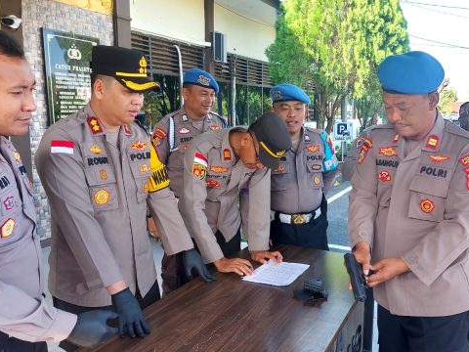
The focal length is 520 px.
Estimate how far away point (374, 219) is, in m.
1.84
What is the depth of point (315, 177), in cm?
275.4
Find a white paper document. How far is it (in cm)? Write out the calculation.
Pixel: (277, 273)
Endpoints: (243, 278), (309, 267)
Size in pixels = √((309 − 243)² + (278 − 267)²) = 67 px
Physical size ≈ 25.4 cm
Depth = focal length × physical size / size in pixels = 520 × 25.4 / 67 = 197.1 cm
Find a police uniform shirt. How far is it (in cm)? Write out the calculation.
Pixel: (104, 208)
Endpoints: (88, 105), (109, 304)
Size in pixels = √((109 − 88)² + (304 − 105)²) = 200 px
Physical size ≈ 67.7 cm
Depth = focal length × physical size / size in pixels = 520 × 67.7 / 200 = 176.0 cm
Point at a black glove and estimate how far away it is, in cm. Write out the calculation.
Pixel: (92, 328)
Endpoints: (69, 341), (117, 315)
Size in pixels = √((117 − 69)² + (341 − 315)²) = 55 px
Physical size ≈ 15.0 cm
Depth = focal length × physical size / size in pixels = 520 × 15.0 / 55 = 141.8 cm
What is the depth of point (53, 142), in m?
1.66
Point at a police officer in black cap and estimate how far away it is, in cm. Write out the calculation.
Pixel: (224, 187)
Endpoints: (218, 269), (261, 116)
Size in pixels = √((261 − 218)² + (269 − 116)²) = 159 px
Physical size ≈ 66.8 cm
Depth = focal length × physical size / size in pixels = 520 × 66.8 / 159 = 218.5 cm
